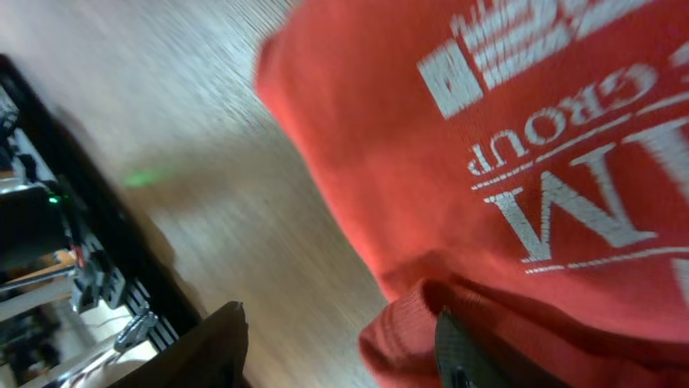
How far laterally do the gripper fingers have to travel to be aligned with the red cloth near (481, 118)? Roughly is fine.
Right 4 cm

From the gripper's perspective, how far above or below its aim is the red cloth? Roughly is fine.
Up 5 cm

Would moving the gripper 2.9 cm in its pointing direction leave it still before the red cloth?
No

